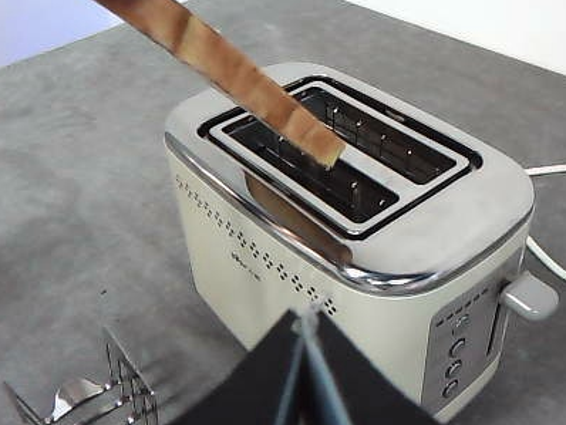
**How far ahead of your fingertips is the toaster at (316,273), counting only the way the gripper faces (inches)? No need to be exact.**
Approximately 8 in.

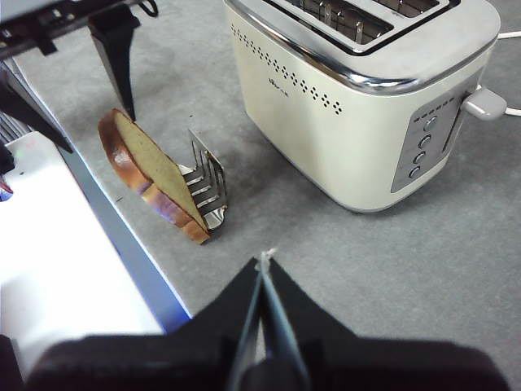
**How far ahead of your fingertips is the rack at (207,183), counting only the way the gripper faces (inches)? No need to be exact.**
Approximately 12 in.

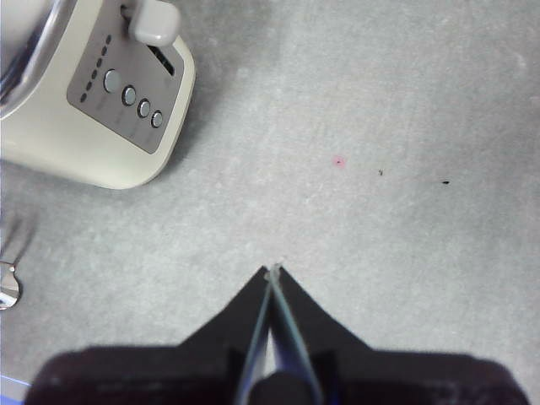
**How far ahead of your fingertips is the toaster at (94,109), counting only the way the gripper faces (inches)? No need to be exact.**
Approximately 5 in.

